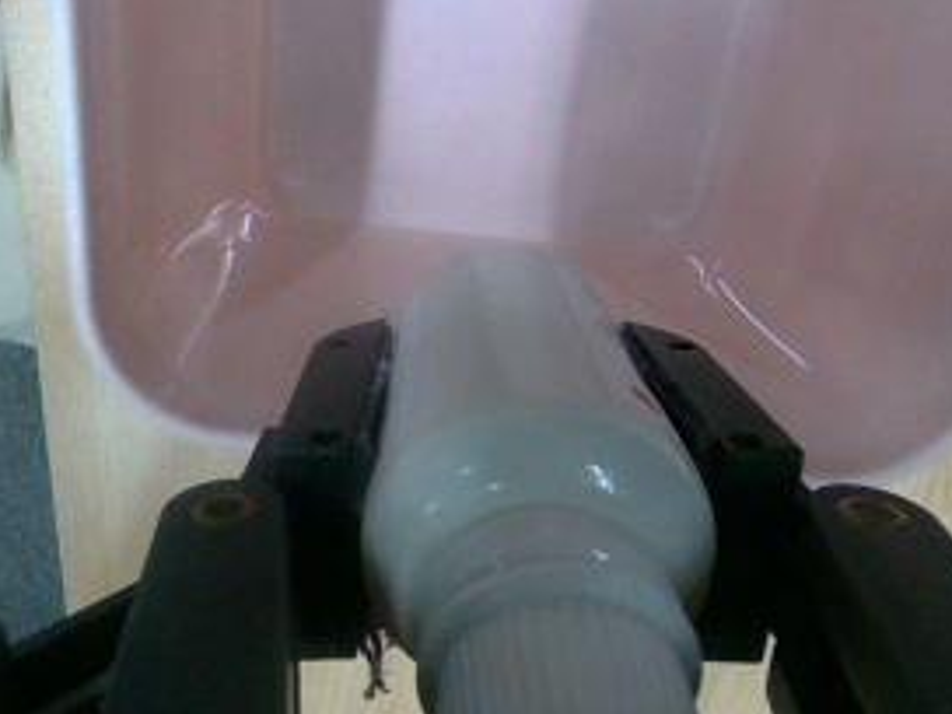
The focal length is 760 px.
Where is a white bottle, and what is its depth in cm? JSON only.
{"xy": [537, 540], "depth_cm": 6.4}
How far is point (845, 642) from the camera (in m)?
0.062
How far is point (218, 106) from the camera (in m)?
0.208
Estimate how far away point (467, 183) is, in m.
0.237
